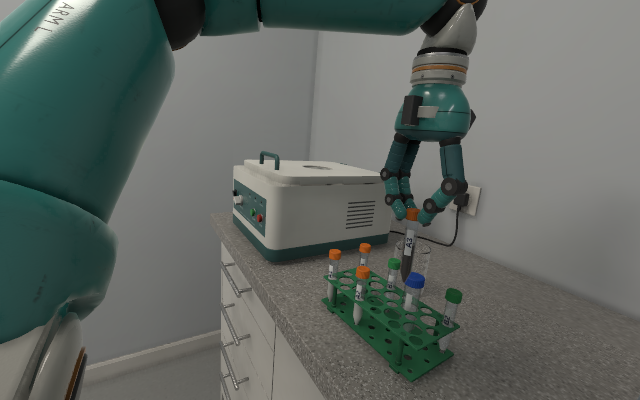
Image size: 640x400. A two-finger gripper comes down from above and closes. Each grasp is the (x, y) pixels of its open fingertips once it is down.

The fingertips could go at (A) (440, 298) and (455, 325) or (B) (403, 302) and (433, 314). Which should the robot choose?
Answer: A

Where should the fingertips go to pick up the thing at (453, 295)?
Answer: [[434, 306], [466, 317]]

